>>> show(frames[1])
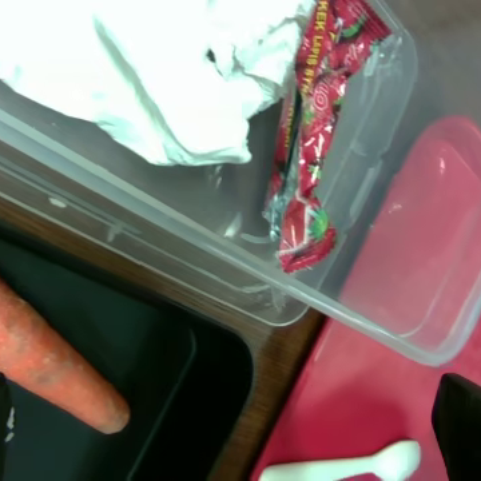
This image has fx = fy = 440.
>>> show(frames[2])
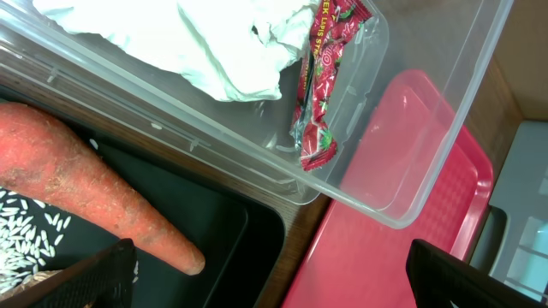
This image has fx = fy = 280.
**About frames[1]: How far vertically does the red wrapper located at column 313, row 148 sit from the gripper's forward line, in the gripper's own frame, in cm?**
up: 2.0

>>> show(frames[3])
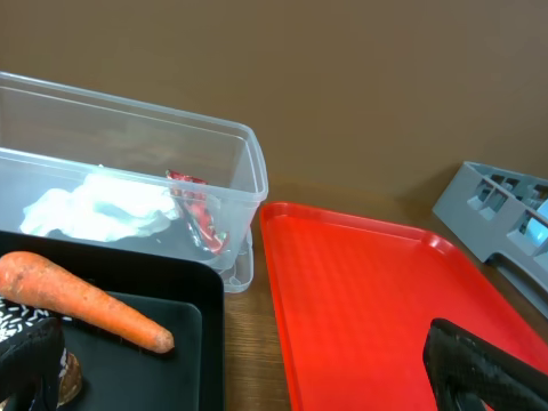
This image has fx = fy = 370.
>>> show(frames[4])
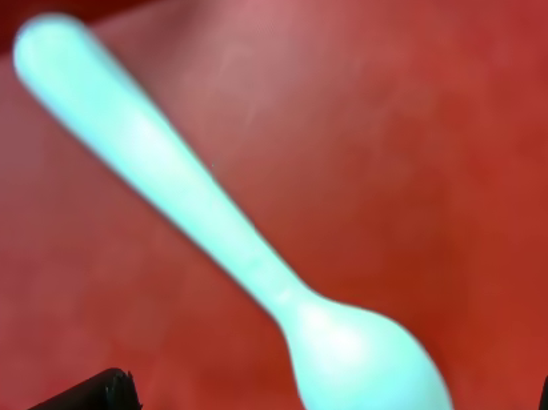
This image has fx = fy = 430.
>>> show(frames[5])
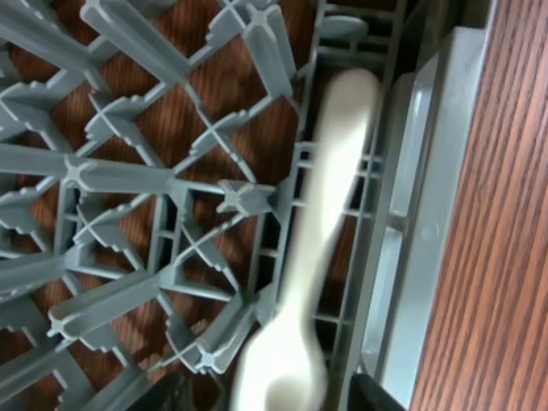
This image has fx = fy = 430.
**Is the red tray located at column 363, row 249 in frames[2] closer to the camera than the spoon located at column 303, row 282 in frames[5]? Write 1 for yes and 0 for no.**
0

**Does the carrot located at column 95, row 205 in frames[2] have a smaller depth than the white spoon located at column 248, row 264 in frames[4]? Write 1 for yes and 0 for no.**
0

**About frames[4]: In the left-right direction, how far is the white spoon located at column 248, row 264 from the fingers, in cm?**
left: 2.4

